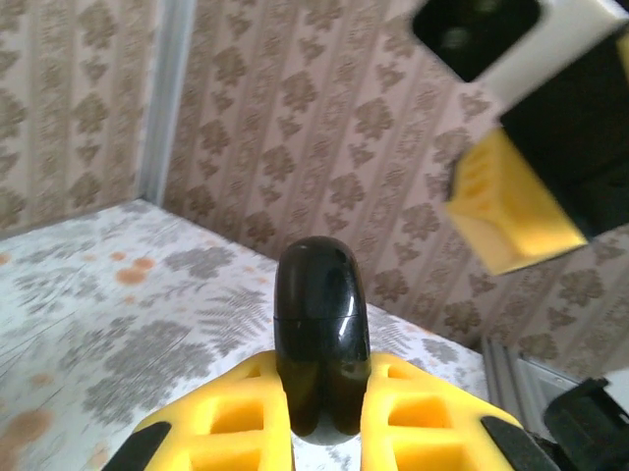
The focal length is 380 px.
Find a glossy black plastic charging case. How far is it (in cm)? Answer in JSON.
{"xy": [321, 333], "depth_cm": 7.3}
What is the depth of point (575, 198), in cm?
16.1
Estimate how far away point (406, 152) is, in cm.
64.7
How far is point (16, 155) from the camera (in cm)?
53.5
